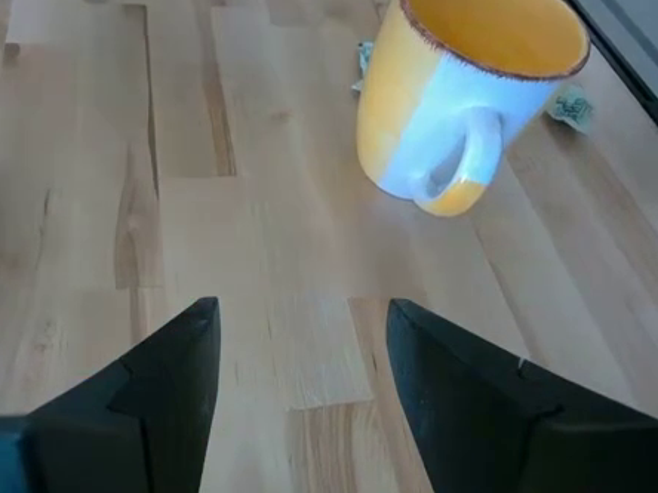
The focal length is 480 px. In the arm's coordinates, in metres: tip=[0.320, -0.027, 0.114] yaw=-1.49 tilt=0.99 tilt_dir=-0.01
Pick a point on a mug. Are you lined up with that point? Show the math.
Mug: at (483, 40)
Spot straight below the gripper: (251, 438)
Error right in the image ~ 0.110 m
Error up in the image ~ 0.182 m
Image right, in the arm's axes = (cos(yaw), sin(yaw)) = (cos(-1.49), sin(-1.49)) = (0.081, -0.997)
Image up, in the arm's axes = (-sin(yaw), cos(yaw)) = (0.997, 0.081)
Move = error right * image right + error up * image up = 0.110 * (0.081, -0.997) + 0.182 * (0.997, 0.081) = (0.190, -0.095) m
Target = tip + move = (0.320, -0.027) + (0.190, -0.095) = (0.510, -0.122) m
Length of the move = sqrt(0.190**2 + (-0.095)**2) = 0.212 m
Lined up (within 0.02 m)? 0.212 >= 0.02, so no
